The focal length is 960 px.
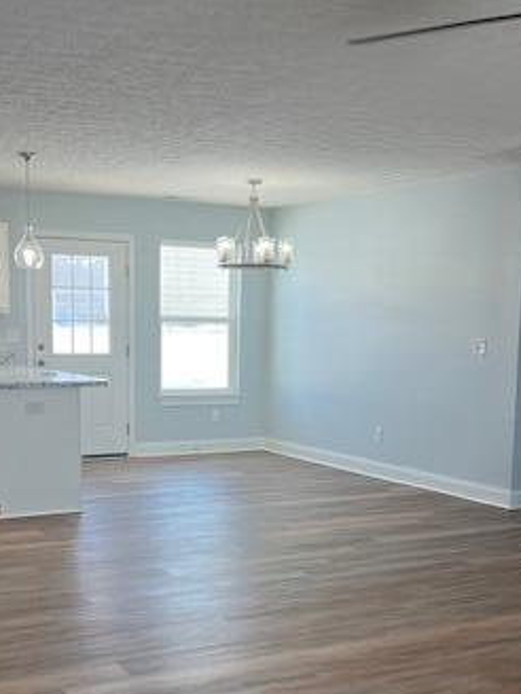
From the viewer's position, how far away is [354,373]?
873 centimetres

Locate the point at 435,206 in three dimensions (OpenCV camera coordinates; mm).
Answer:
(1384, -1105, 7828)

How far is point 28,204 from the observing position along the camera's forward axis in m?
8.70

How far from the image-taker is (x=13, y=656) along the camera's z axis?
12.4ft

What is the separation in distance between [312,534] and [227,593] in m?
1.48

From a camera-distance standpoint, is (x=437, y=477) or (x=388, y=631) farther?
(x=437, y=477)

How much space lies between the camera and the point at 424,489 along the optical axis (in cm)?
781

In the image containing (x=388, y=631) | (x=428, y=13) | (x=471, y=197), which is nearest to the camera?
(x=428, y=13)

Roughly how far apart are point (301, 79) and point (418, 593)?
2.56m

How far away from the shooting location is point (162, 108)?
17.1 ft

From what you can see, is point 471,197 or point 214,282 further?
point 214,282

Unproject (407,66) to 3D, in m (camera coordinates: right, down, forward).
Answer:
(0.63, -1.20, 4.30)

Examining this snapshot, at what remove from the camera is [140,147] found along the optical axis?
20.8 ft

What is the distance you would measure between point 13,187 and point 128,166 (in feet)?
5.93

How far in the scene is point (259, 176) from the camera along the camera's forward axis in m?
7.62

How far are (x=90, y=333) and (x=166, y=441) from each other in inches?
52.5

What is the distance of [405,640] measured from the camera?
161 inches

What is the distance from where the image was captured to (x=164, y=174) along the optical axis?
24.7ft

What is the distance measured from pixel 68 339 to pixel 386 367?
117 inches

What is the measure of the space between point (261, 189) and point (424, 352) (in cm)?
198

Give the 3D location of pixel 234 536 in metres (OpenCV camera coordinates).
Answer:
(-0.17, 1.21, 6.04)

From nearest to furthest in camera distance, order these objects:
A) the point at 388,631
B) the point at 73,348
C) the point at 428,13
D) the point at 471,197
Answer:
the point at 428,13
the point at 388,631
the point at 471,197
the point at 73,348

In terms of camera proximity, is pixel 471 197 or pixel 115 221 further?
pixel 115 221
